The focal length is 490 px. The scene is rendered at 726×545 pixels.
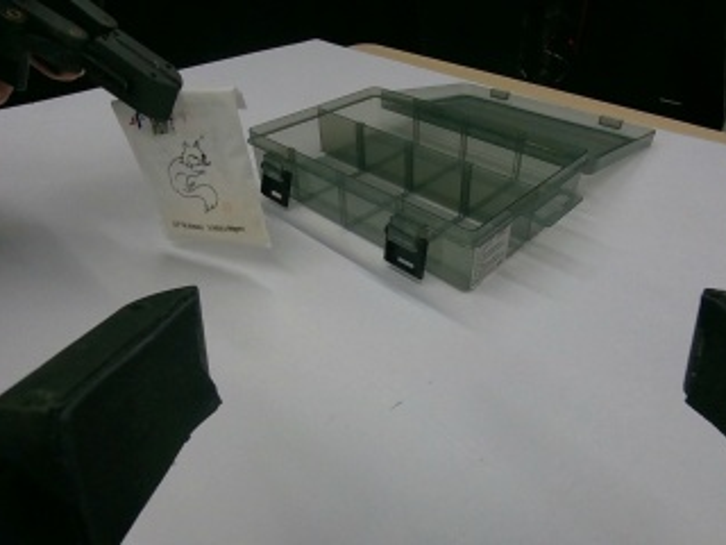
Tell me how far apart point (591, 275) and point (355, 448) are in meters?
0.166

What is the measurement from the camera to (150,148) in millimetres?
279

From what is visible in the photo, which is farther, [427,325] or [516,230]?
[516,230]

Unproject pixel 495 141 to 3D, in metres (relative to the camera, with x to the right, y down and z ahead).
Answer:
(0.098, -0.096, 0.357)

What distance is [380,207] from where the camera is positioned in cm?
27.8

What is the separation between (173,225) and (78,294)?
63 mm

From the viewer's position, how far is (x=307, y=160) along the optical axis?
314mm

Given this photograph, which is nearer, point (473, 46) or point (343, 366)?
point (343, 366)

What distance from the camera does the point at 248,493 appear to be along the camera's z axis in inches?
7.23

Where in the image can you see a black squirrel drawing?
(193, 171)

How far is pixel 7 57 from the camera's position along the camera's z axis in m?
0.267

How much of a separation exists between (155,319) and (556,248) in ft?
0.858

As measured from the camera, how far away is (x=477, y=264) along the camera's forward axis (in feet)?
0.837

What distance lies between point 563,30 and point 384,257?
1.820 metres

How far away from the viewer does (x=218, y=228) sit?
295 mm

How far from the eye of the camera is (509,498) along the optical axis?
0.175 metres

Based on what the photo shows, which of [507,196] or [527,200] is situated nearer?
[527,200]

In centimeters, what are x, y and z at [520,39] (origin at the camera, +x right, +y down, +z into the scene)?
(58.0, -85.5, 176.5)
